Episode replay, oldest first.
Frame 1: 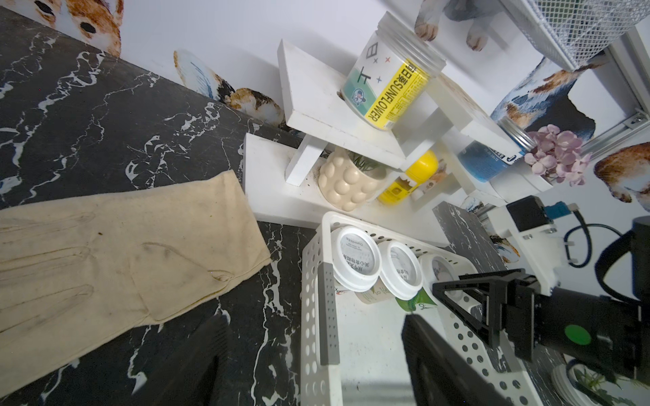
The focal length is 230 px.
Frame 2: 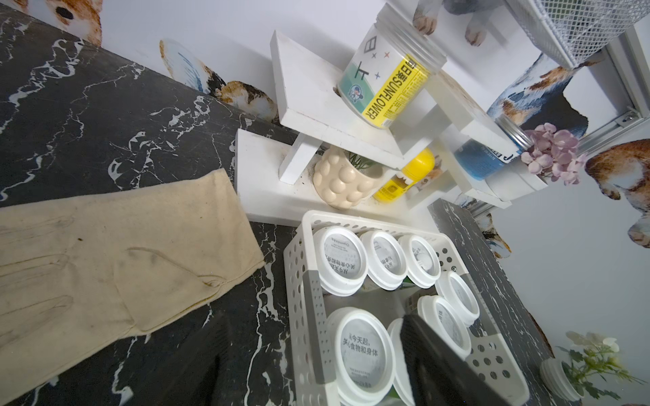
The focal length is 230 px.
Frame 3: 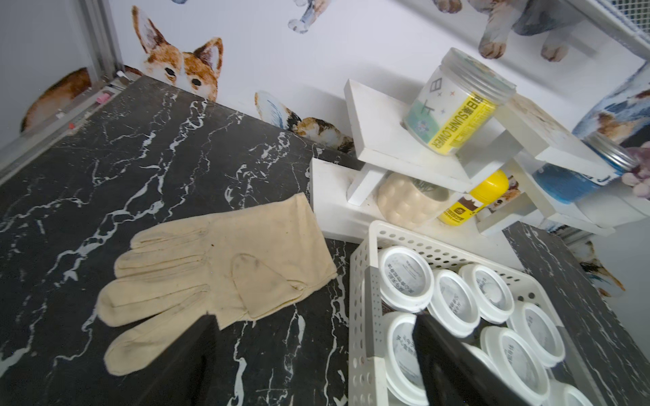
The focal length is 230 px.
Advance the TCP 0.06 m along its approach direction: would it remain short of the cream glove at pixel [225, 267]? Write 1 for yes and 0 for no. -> 1
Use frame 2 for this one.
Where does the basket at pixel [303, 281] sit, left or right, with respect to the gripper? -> Going by the photo, left.
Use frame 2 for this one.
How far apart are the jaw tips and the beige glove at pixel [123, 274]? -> I estimate 0.188 m.
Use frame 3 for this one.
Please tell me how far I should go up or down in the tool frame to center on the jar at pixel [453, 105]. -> 0.061 m up relative to the gripper axis.
